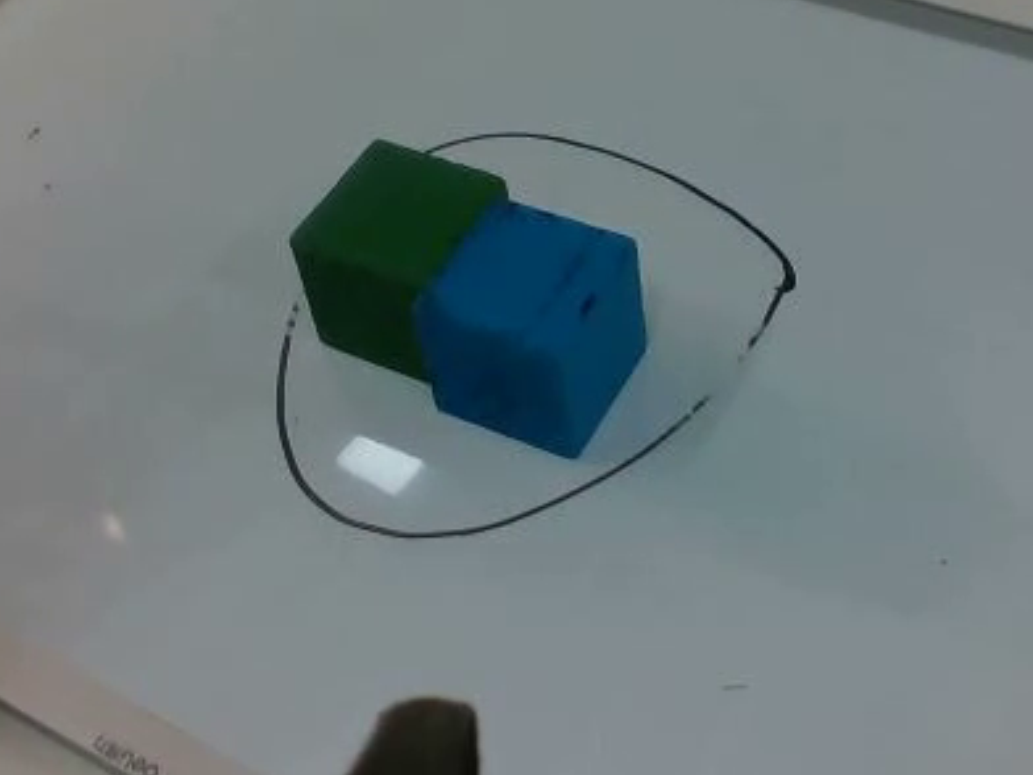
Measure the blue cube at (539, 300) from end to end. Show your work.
True span ≈ 6.7 cm
Opposite edges: (493, 427), (569, 220)
Span in the image = sqrt((569 - 493)^2 + (427 - 220)^2) = 221 px
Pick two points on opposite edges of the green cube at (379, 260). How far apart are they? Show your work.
True span ≈ 6.8 cm
Opposite edges: (340, 349), (426, 154)
Span in the image = sqrt((426 - 340)^2 + (349 - 154)^2) = 213 px
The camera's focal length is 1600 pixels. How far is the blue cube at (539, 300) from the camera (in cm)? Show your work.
Depth = focal length * true span / span in the image = 1600 * 6.7 / 221 = 48.5 cm
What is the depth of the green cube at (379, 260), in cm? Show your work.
Depth = focal length * true span / span in the image = 1600 * 6.8 / 213 = 51.1 cm
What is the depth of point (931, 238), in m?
0.530
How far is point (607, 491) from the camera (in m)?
0.474
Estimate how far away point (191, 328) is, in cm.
53.4
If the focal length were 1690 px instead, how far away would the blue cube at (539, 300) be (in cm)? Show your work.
Depth = focal length * true span / span in the image = 1690 * 6.7 / 221 = 51.2 cm
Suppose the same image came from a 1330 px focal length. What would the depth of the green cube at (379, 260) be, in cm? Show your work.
Depth = focal length * true span / span in the image = 1330 * 6.8 / 213 = 42.5 cm
